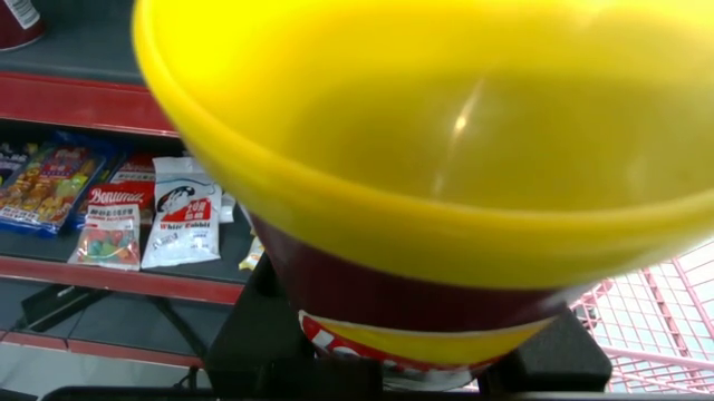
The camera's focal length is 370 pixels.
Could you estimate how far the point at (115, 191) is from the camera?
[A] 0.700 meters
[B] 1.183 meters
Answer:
A
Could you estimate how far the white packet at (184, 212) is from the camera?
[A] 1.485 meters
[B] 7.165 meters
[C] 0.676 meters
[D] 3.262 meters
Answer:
C
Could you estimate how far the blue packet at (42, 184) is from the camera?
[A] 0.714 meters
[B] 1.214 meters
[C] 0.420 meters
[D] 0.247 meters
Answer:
A
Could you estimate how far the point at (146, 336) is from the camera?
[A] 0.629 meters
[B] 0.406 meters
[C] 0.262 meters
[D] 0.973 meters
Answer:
D
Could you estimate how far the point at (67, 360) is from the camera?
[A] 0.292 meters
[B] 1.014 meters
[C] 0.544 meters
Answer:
B
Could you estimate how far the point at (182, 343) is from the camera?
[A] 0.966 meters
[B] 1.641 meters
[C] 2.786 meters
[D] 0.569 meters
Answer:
A
